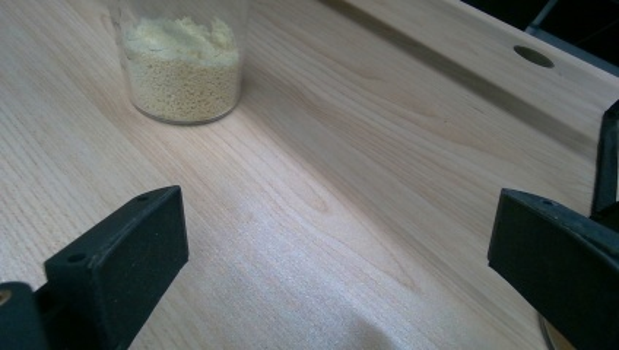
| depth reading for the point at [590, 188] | 8 inches. |
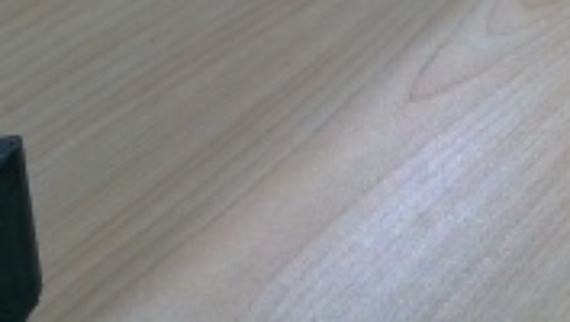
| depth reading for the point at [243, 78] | 7 inches. |
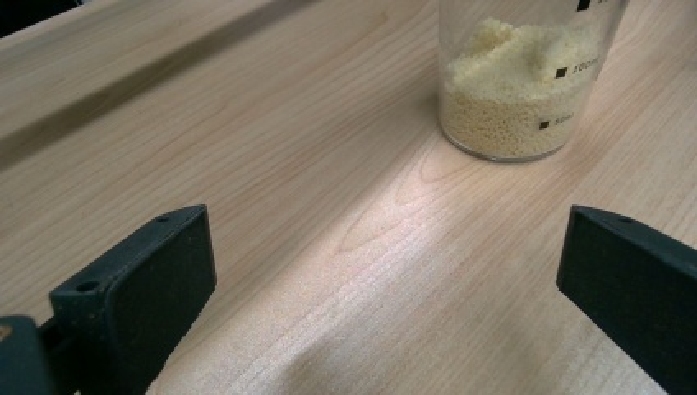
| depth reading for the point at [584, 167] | 6 inches. |
